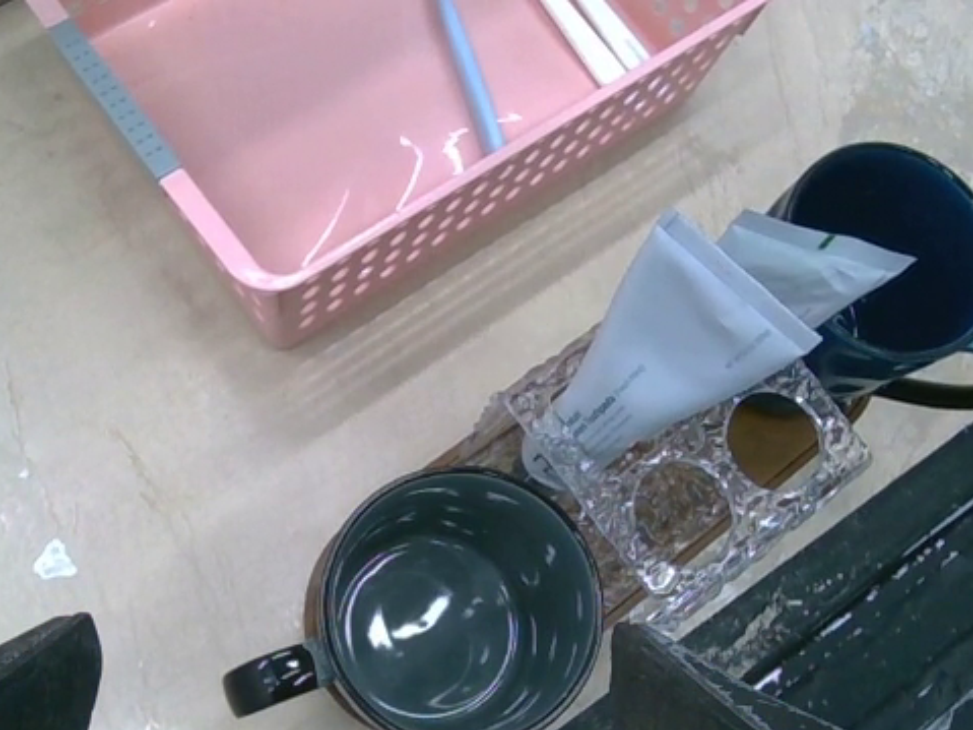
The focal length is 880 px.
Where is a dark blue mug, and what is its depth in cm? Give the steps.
Pixel: (876, 194)
Endpoints: (869, 145), (930, 404)
Apparent size = sqrt((930 - 869)^2 + (404 - 145)^2) = 266 px
True size ≈ 11.3 cm
Depth = focal length * true size / apparent size = 880 * 11.3 / 266 = 37.4 cm
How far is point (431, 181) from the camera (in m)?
0.436
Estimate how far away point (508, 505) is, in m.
0.297
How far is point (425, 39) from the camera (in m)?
0.455
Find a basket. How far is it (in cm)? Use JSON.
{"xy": [285, 106], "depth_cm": 43.7}
